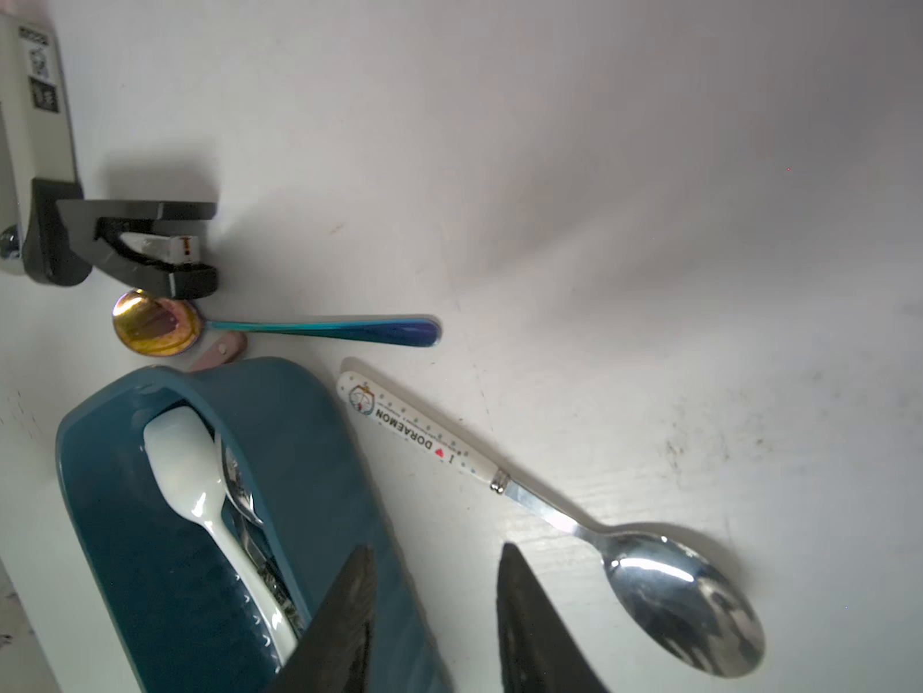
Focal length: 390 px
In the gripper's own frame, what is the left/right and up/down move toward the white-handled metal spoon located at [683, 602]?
Right 91 mm, down 49 mm.
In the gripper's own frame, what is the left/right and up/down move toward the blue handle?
Left 8 mm, up 19 mm.
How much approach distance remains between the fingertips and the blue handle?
~89 mm.
